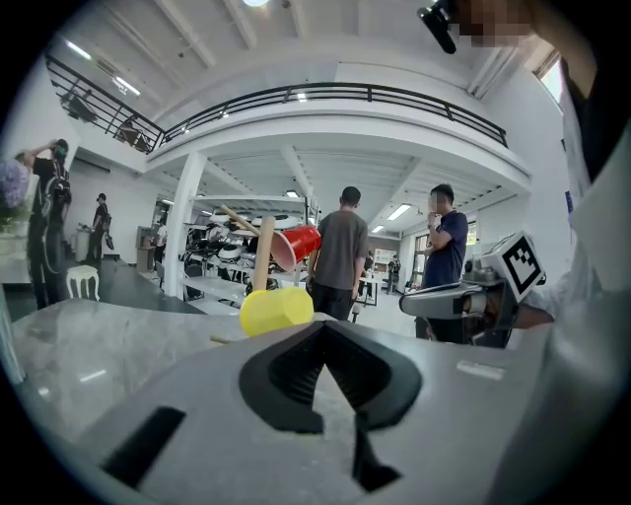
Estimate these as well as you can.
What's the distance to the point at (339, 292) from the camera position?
roughly 43.4 inches

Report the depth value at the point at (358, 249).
roughly 44.7 inches

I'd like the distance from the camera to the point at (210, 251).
roughly 69.3 inches

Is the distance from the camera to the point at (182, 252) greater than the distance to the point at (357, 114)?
yes

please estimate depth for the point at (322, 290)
roughly 45.0 inches

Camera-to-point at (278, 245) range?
roughly 9.4 inches

